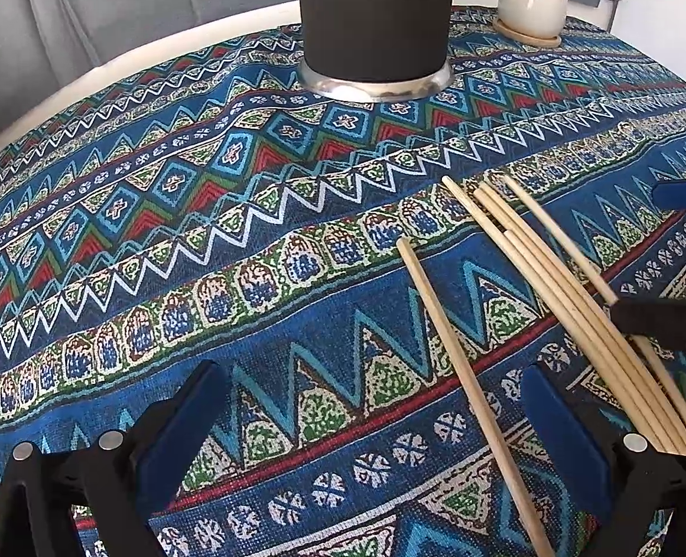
What's the depth to the surface at (292,300)? [centimeters] -> 13.5
Quick check: how far is the surface at (326,477) from the surface at (415,440)? [centimeters] -> 3.0
Camera distance of the surface at (393,461)? [centimeters] -> 10.1
What's the camera depth reading for the surface at (360,126)? [centimeters] -> 19.8
Which one is more distant from the lens: the surface at (415,440) or the surface at (338,269)? -> surface at (338,269)
Say the depth of the surface at (326,477). [centimeters] -> 10.0
